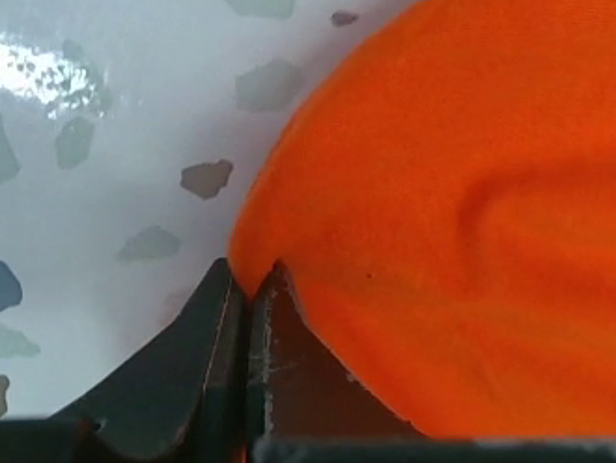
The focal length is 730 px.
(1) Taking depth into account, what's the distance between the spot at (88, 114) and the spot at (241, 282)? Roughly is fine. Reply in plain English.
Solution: The distance is about 47 mm.
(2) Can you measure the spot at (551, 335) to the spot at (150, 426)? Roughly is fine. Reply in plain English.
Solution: That's roughly 122 mm.
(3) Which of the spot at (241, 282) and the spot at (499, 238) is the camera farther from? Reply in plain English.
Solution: It would be the spot at (499, 238).
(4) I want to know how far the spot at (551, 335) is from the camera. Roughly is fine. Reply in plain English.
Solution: About 171 mm.
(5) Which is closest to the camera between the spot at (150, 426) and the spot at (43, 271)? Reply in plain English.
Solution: The spot at (150, 426) is nearer.
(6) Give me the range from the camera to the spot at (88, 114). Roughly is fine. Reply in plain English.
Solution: It's roughly 143 mm from the lens.
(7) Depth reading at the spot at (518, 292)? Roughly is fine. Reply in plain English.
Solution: Somewhere near 165 mm.
